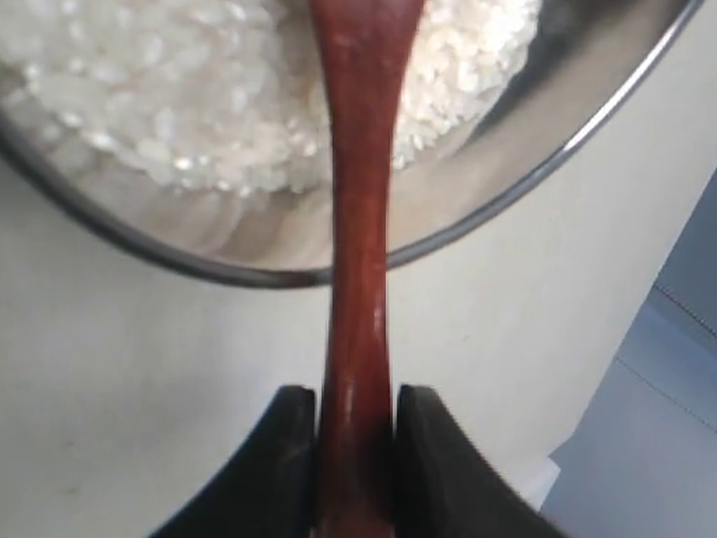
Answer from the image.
Estimate the camera's range to the reddish-brown wooden spoon located at (359, 225).
9.8 cm.
what depth is point (326, 326) at
24.4 cm.
The white rice located at (127, 71) or the steel bowl located at (552, 141), farther from camera?
The steel bowl.
Estimate the distance between the camera and point (397, 357).
29.8 cm.
distance camera point (439, 241)
11.7 cm.
Guess how far point (498, 317) is from the lens.
34.6 cm.
